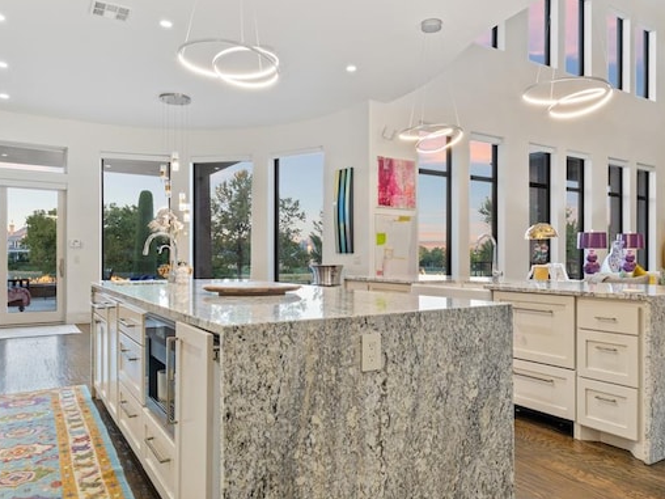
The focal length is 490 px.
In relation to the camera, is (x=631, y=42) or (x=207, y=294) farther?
(x=631, y=42)

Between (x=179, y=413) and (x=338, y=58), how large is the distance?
14.5ft

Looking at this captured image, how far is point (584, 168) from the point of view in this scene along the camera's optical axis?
9.06 metres

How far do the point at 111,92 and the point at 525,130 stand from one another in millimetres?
6155

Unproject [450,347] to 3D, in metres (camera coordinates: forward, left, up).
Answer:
(1.81, -0.44, -0.36)

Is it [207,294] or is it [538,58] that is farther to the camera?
[538,58]

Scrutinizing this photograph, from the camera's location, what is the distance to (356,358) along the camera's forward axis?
157cm

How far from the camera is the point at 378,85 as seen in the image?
5.93 m

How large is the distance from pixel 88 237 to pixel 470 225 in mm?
5885

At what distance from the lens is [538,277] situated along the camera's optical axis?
634 cm

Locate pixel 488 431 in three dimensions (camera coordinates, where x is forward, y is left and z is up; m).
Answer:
(1.91, -0.61, -0.71)

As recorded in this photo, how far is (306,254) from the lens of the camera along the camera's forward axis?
761 cm

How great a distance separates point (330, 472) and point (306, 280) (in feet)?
20.4

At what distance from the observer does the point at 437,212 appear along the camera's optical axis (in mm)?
7399

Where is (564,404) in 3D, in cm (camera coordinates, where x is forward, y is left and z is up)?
(301, -144, -96)

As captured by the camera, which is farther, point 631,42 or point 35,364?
point 631,42

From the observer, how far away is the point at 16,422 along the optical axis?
10.5 ft

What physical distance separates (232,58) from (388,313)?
427cm

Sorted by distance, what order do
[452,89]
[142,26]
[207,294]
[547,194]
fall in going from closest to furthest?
[207,294] → [142,26] → [452,89] → [547,194]

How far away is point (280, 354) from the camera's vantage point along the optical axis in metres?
1.43

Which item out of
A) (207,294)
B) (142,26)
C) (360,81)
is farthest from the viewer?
(360,81)

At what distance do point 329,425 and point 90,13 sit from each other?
14.0 ft

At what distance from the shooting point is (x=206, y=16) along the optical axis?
435 cm
